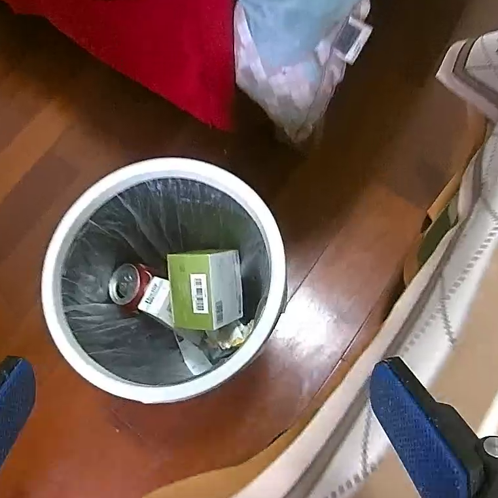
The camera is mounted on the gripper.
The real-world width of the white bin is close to 10 in.
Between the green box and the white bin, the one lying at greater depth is the green box.
